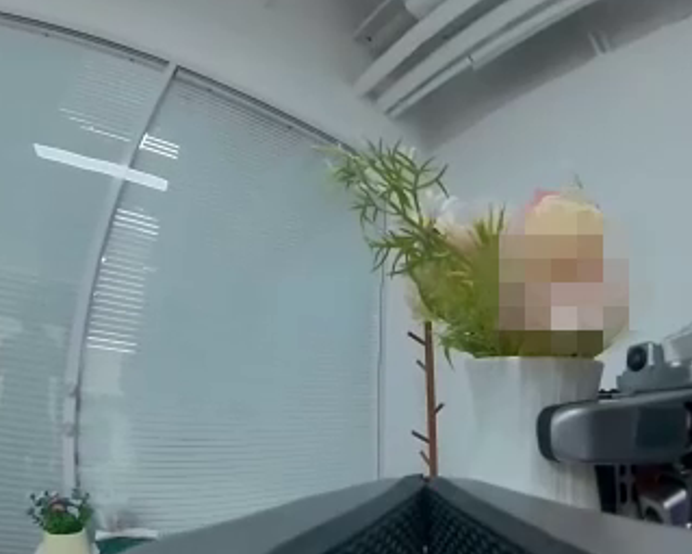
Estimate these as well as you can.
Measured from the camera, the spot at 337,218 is 149.9 centimeters away.
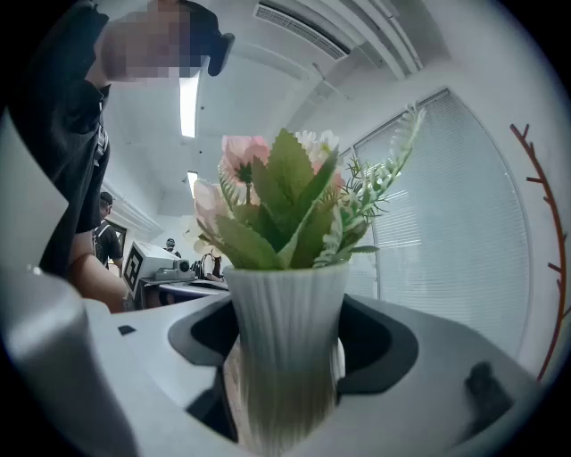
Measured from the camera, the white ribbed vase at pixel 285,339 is 6.8 centimeters away.
